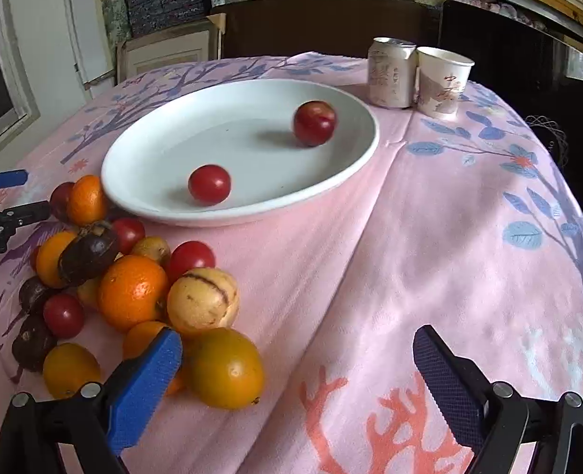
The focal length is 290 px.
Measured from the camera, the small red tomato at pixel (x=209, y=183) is 20 cm away.
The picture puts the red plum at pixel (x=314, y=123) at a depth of 24 cm.
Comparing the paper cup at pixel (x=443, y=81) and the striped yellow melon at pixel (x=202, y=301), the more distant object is the paper cup.
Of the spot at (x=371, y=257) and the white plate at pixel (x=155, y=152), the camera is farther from the white plate at pixel (x=155, y=152).
